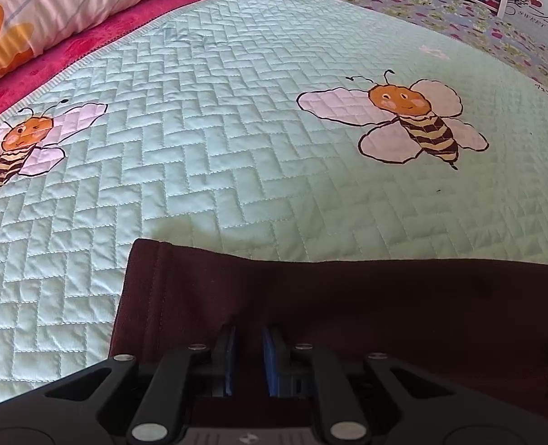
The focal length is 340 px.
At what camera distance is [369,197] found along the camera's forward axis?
20.7cm

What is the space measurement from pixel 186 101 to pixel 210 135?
54 mm

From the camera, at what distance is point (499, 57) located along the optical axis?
0.496 m

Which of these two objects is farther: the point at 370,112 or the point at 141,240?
the point at 370,112

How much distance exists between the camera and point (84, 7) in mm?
272

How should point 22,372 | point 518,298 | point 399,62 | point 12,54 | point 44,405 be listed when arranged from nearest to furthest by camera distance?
point 44,405 < point 22,372 < point 518,298 < point 12,54 < point 399,62

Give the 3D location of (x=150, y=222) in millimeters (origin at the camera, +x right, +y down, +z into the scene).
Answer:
(-71, 0, 186)

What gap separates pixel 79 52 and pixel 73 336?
323mm

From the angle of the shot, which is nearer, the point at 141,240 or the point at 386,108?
the point at 141,240

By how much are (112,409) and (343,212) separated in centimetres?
16.4

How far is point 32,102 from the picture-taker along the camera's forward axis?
0.259 meters

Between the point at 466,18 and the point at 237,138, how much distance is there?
33.90 inches

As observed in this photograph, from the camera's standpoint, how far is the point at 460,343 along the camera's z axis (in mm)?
143

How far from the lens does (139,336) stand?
0.439 ft

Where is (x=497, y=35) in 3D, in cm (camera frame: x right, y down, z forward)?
(57.5, -48.6, 61.6)

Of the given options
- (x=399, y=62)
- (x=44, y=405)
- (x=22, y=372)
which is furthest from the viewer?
(x=399, y=62)

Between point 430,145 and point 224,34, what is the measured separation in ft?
0.894

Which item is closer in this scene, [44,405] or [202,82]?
[44,405]

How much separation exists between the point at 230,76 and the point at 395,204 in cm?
19.6

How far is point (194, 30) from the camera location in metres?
0.360

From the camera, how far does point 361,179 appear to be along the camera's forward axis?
0.217 meters

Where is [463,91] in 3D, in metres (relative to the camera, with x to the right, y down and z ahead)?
(0.226, -0.159, 0.332)

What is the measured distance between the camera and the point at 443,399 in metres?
0.063
